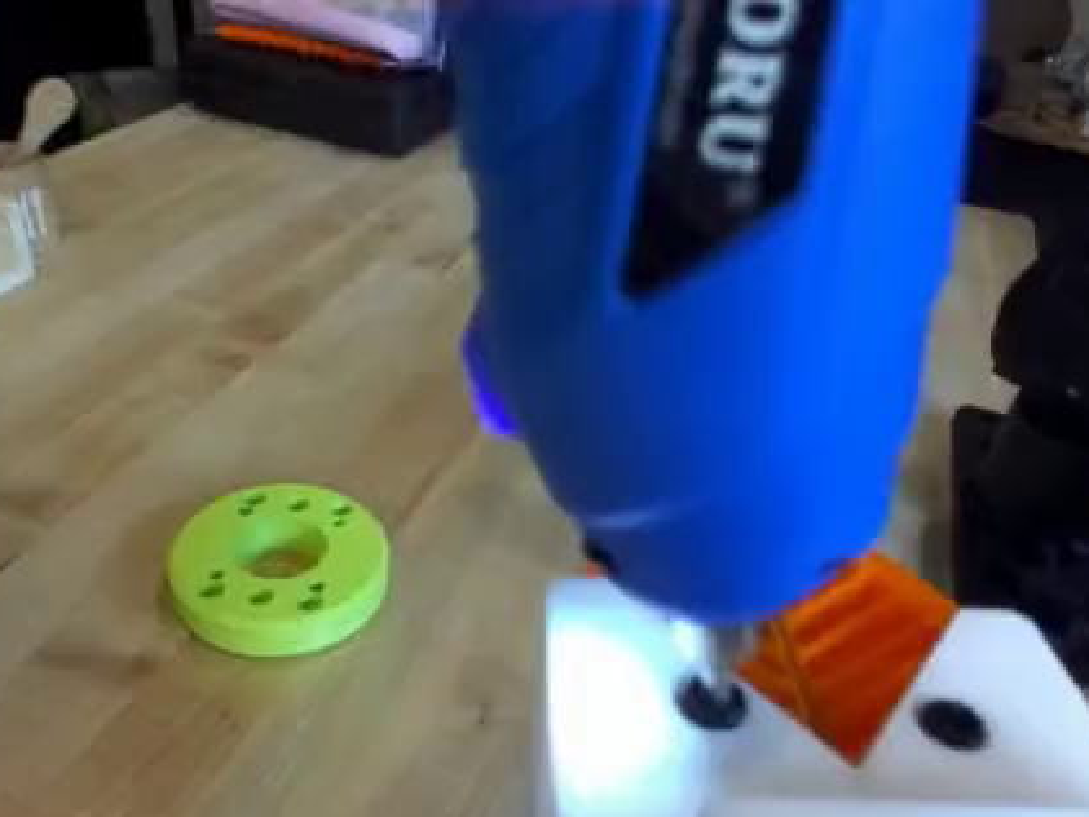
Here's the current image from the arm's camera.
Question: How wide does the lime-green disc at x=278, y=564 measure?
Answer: around 9 cm

